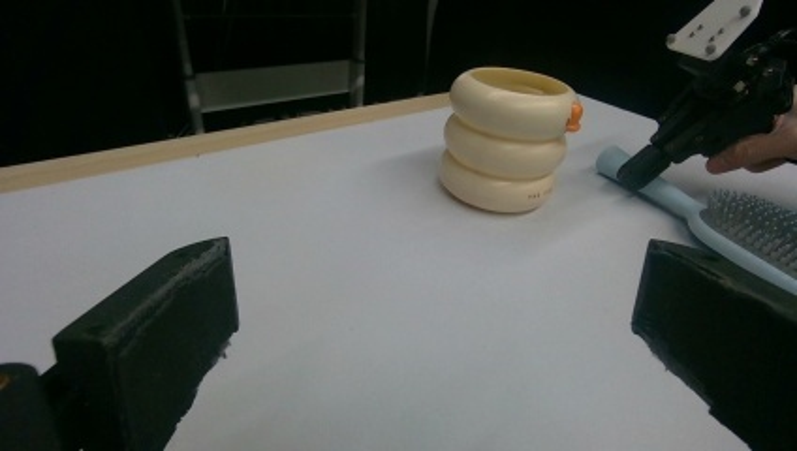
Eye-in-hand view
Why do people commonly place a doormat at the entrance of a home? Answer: A doormat allows people to wipe dirt and moisture from their shoes before entering.
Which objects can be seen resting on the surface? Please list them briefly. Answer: A ringed container and a hairbrush
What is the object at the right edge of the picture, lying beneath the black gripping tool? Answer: A hairbrush
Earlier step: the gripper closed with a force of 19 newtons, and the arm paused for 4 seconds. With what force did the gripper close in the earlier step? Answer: The gripper closed with a force of 19 newtons.
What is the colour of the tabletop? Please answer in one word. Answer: White
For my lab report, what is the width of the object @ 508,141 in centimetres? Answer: 9.7 centimetres.
